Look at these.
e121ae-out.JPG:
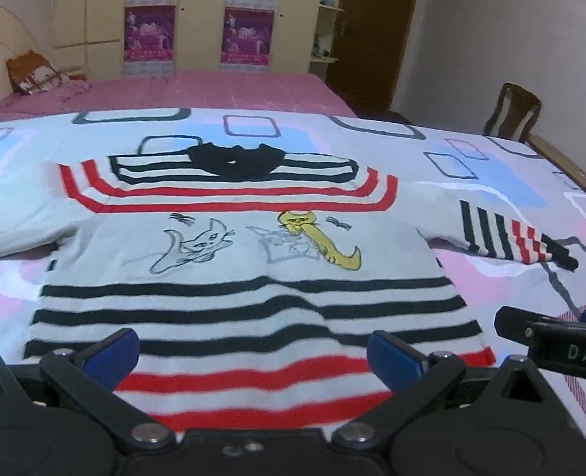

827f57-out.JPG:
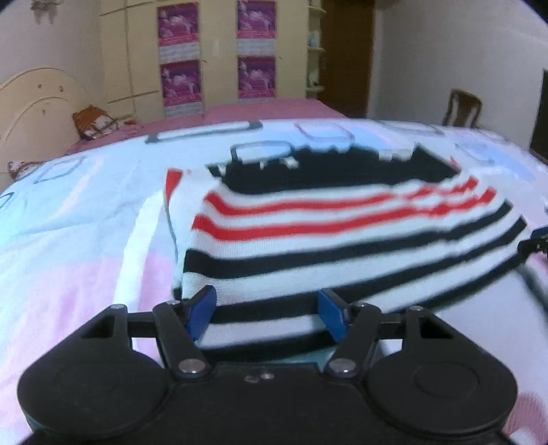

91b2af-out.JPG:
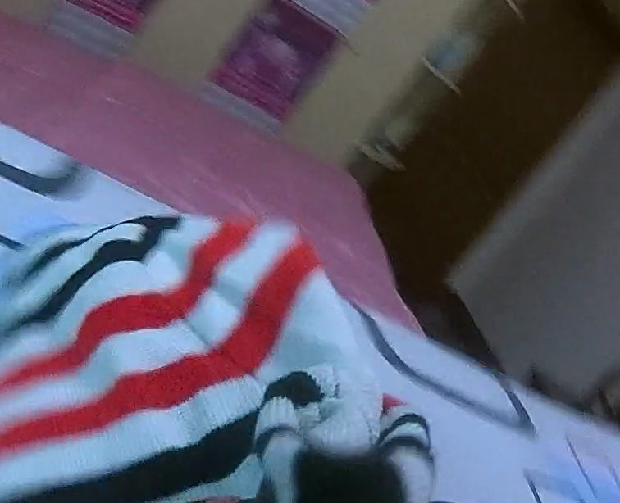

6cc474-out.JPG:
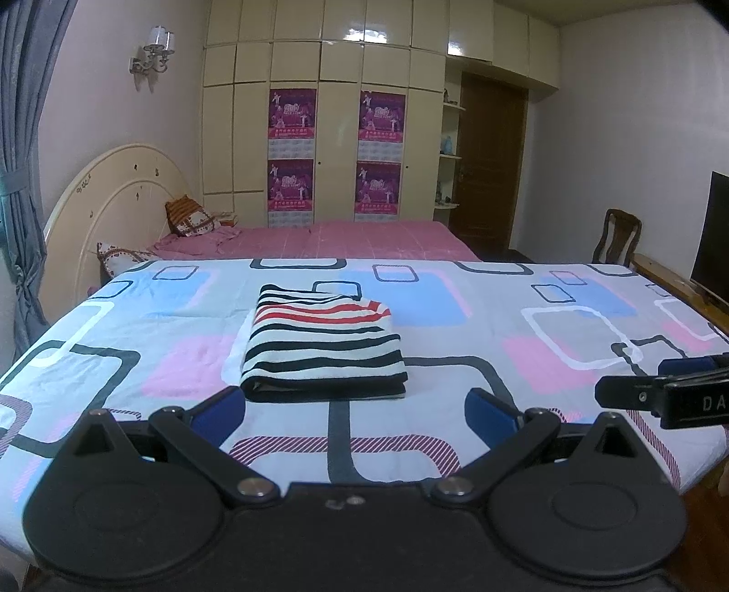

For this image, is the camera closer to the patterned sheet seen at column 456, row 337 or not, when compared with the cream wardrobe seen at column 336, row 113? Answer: yep
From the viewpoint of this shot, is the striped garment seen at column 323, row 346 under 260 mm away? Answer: nope
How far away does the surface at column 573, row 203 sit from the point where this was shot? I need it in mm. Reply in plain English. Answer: Somewhere near 2516 mm.
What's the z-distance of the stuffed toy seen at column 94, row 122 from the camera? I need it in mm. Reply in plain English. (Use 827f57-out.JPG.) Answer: Around 1345 mm.
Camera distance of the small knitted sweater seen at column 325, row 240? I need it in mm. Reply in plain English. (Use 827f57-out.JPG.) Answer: Around 201 mm.
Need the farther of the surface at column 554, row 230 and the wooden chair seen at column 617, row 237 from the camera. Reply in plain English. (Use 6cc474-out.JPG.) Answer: It would be the surface at column 554, row 230.
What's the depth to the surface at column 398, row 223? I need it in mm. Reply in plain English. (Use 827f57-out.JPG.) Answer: 214 mm from the camera.
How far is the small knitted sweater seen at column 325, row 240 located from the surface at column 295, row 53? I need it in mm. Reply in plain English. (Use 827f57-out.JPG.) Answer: Straight line: 2617 mm.
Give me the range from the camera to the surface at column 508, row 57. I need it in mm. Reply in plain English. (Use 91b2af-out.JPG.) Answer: 2795 mm from the camera.
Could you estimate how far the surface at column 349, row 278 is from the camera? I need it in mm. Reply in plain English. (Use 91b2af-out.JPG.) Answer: The depth is 1386 mm.
